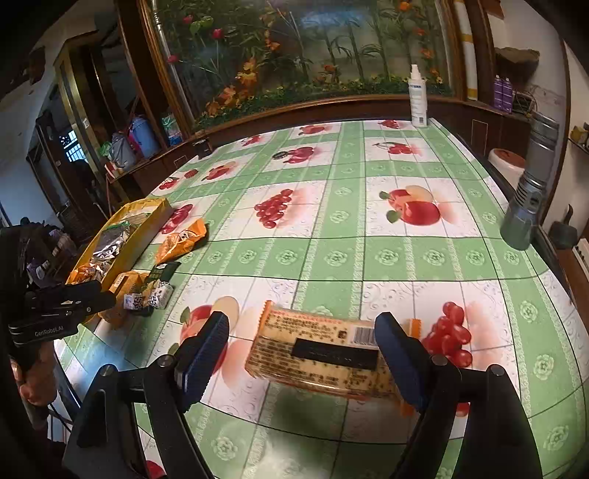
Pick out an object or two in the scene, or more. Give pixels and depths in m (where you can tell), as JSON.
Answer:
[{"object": "green-and-white fruit-print cloth", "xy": [368, 235], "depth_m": 0.236}, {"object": "white spray bottle", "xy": [418, 97], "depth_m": 0.404}, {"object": "grey metal flask", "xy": [530, 188]}, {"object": "pale orange cracker pack", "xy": [324, 352], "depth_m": 0.142}]

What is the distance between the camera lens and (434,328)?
0.490 feet

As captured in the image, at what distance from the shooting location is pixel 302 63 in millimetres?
962

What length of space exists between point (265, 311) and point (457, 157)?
1.376 ft

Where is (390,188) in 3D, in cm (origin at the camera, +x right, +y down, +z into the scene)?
(12.5, -9.2, 29.1)

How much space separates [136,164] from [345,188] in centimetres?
193.3

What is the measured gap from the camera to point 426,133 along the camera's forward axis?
0.422 meters

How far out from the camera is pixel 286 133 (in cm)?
58.7

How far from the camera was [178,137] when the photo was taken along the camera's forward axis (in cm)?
131.8

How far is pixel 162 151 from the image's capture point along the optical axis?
4.468 ft

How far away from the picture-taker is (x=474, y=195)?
9.57 inches

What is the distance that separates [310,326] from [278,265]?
93 mm

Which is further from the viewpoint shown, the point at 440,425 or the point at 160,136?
the point at 160,136

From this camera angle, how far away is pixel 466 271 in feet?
0.571

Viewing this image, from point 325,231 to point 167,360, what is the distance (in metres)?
0.216

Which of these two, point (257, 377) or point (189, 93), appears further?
point (189, 93)

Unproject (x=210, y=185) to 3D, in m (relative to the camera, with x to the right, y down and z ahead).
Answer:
(-0.197, -0.149, 0.451)

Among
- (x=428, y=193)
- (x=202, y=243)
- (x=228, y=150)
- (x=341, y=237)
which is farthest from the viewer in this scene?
(x=228, y=150)
